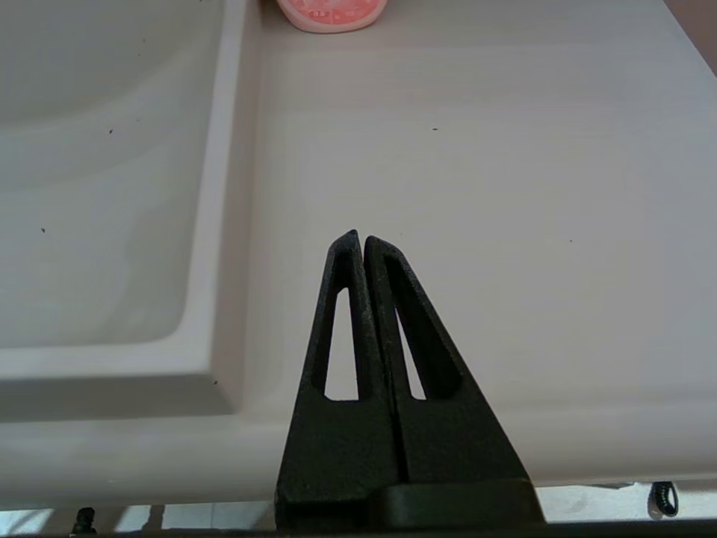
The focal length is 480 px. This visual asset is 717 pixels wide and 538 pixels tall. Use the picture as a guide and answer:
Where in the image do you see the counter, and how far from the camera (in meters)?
(508, 186), 0.316 meters

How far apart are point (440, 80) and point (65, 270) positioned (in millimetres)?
307

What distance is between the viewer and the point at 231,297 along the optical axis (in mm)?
238

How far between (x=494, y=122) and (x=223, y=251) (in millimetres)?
222

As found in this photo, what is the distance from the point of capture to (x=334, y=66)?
0.38 meters

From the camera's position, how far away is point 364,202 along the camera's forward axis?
309mm

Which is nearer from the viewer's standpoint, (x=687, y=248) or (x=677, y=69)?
(x=687, y=248)

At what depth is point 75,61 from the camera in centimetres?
38.4

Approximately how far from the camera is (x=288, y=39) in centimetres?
40.4

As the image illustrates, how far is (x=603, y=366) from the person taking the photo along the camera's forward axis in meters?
0.25

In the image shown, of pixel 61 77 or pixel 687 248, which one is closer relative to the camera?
pixel 687 248

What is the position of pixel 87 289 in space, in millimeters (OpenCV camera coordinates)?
(-178, 14, 303)

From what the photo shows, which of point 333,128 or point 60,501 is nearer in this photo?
point 60,501

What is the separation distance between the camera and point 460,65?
1.258ft

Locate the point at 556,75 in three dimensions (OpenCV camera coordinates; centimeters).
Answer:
(15.1, -14.9, 37.5)

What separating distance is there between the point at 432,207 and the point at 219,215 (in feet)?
0.45

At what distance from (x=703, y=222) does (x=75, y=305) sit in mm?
397

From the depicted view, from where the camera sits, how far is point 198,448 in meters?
0.22
